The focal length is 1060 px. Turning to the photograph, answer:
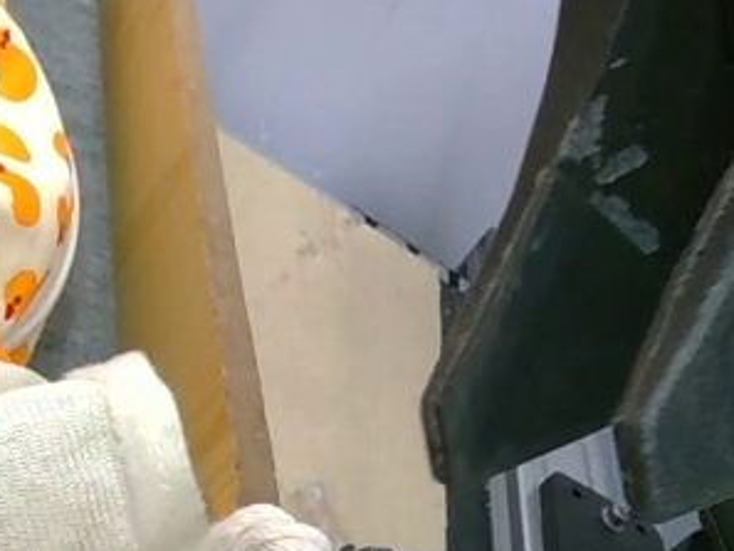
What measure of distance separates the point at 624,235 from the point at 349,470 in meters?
0.27

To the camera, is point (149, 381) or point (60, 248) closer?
point (149, 381)

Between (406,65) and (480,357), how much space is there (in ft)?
1.53

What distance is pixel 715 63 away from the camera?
175 millimetres

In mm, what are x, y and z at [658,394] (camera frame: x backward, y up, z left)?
(-111, -13, -31)

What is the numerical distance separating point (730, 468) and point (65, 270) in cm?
15.5

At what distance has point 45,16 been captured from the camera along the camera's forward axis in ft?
1.15

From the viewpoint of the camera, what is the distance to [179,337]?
246mm

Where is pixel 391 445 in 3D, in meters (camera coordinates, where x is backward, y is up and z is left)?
(-0.442, -0.072, -0.011)

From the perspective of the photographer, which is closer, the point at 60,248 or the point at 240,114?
the point at 60,248

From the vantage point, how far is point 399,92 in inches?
23.64

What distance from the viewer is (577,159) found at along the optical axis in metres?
0.16

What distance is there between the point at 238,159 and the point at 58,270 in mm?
324

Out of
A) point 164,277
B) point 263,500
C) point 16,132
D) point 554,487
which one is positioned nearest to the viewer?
point 263,500

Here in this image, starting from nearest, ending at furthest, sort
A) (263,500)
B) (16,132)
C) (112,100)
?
(263,500) < (16,132) < (112,100)

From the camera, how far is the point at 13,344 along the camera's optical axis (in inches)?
8.41

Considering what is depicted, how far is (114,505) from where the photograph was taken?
0.508ft

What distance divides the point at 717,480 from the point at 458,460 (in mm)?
37

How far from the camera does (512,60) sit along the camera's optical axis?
58.8 centimetres

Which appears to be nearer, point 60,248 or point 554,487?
point 60,248

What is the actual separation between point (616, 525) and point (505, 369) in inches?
14.27

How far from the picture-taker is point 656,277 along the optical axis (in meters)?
0.16

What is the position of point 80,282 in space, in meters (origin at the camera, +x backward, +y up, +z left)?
(-0.263, -0.002, 0.070)
